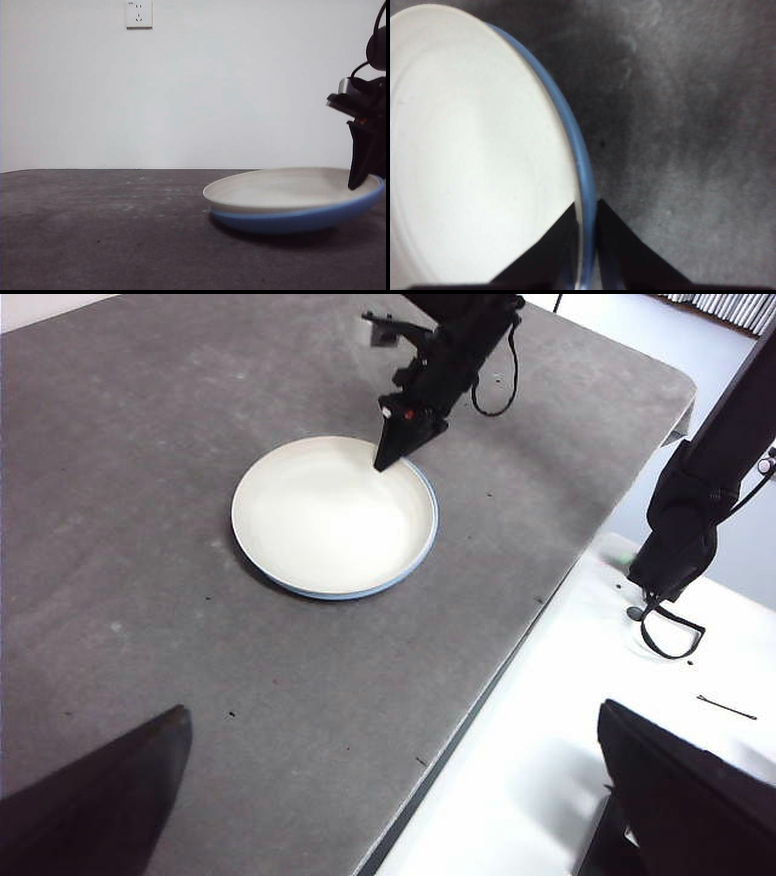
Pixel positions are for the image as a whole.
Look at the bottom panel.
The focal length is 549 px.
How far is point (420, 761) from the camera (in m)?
0.451
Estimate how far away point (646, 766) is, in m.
0.099
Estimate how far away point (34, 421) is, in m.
0.637
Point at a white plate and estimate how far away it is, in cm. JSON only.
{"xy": [327, 512], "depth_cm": 59.9}
